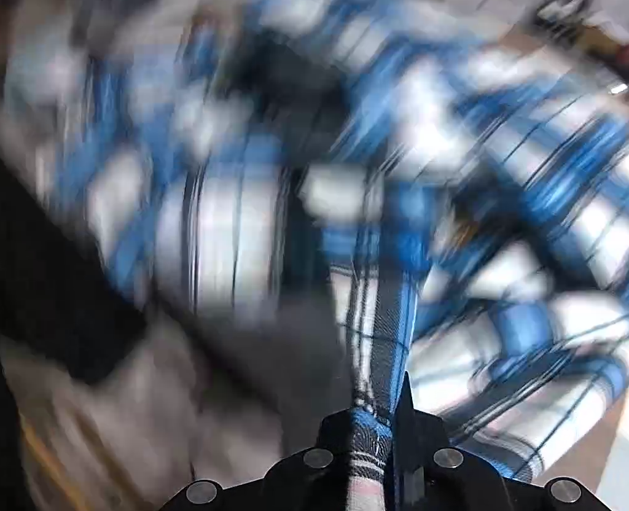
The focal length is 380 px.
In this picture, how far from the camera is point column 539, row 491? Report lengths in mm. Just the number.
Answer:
55
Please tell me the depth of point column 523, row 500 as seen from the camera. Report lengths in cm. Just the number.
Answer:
5.5
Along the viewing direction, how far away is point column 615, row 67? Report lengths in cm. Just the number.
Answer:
83.4
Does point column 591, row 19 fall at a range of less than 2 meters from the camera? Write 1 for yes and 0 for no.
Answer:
1
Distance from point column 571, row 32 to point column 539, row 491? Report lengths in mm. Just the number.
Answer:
1373
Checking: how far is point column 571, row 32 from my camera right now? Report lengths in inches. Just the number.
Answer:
34.2
